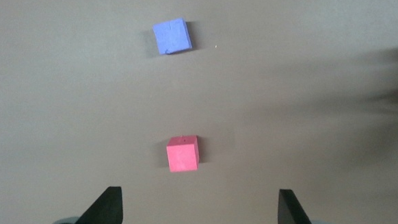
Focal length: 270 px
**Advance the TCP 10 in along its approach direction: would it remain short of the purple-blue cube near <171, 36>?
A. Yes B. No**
A

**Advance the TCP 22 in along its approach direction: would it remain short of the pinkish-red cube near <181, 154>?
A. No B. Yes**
A

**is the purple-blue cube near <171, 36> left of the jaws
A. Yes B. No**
A

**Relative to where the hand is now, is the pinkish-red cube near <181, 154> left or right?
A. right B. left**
B

